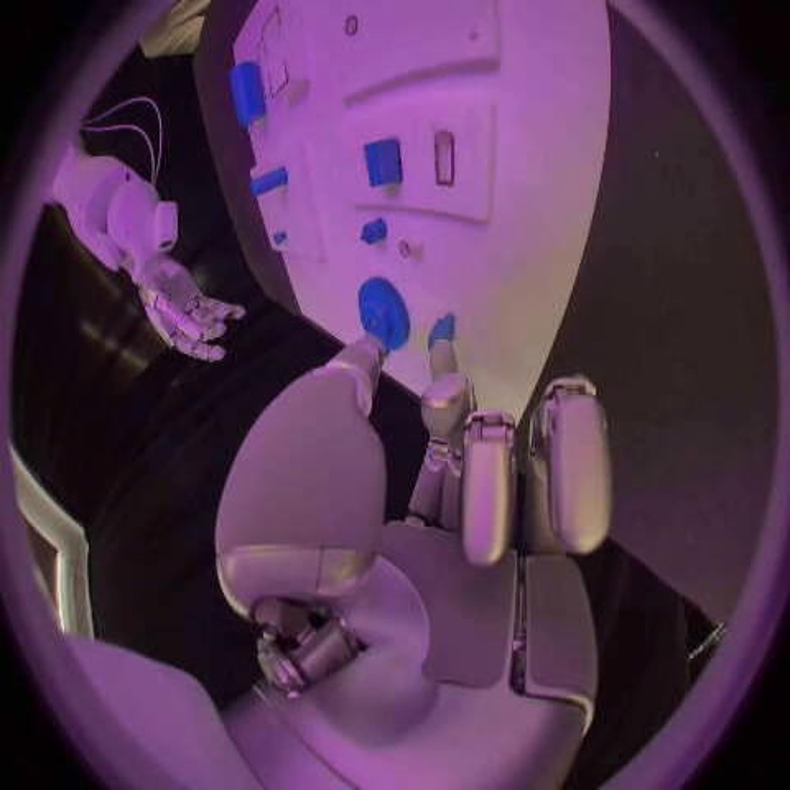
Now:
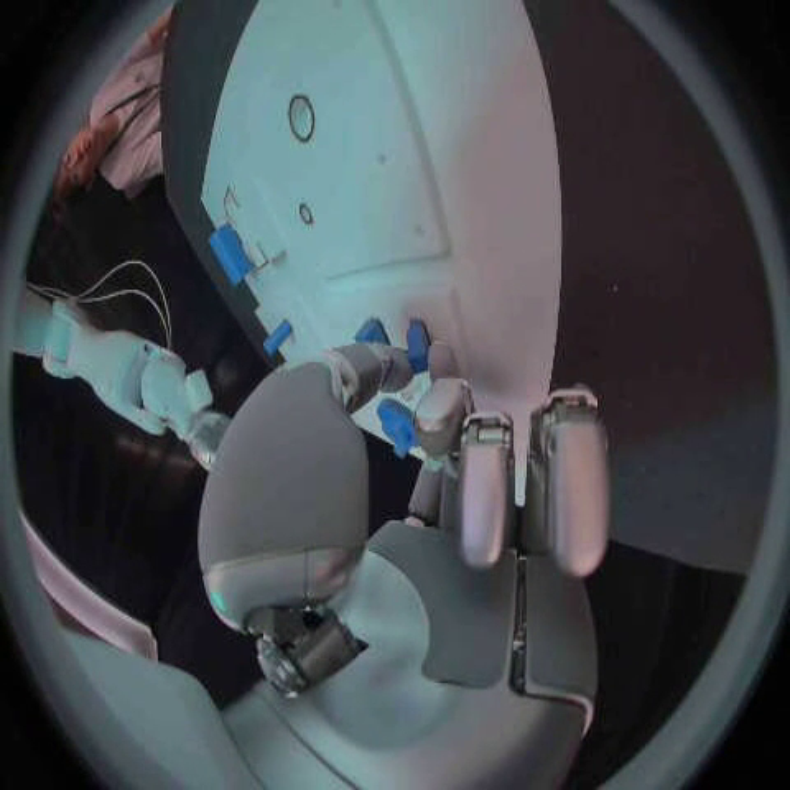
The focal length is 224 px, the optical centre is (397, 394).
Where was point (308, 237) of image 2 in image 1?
[345, 50]
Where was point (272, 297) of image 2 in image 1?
[276, 142]
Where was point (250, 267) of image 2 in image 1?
[264, 104]
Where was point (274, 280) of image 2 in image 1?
[284, 121]
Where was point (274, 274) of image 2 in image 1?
[287, 112]
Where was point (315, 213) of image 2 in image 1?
[363, 23]
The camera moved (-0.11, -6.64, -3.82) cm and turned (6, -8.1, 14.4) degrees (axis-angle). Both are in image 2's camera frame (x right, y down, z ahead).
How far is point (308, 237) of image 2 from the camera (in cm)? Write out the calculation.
In image 1: (345, 50)
Lens distortion: too large to triangulate
Depth by eye ≈ 13.3 cm
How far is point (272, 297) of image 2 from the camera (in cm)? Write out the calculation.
In image 1: (276, 142)
Lens distortion: too large to triangulate
Depth by eye ≈ 24.6 cm
